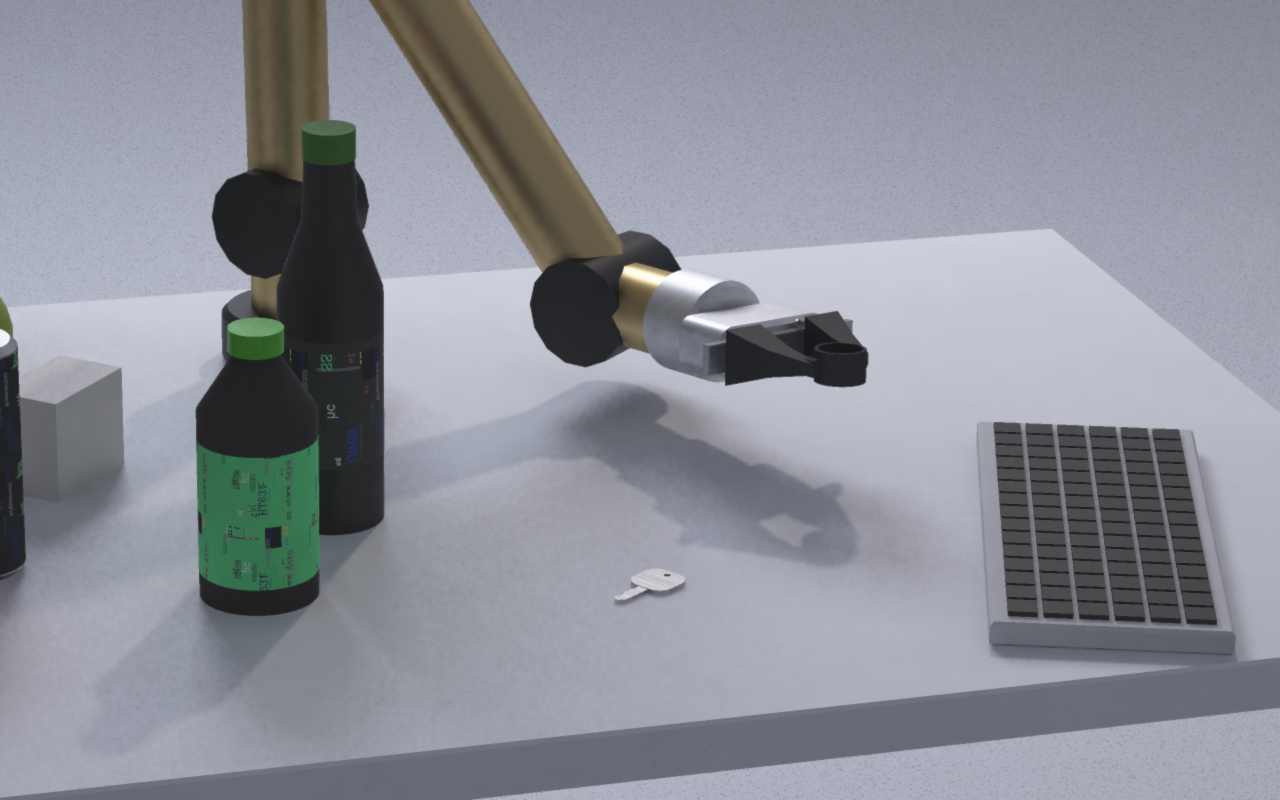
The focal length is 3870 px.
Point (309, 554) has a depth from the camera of 209 cm.
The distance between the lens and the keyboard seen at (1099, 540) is 216 cm.
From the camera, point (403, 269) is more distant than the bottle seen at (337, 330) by 254 cm.
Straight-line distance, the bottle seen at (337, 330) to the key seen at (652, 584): 22 cm.
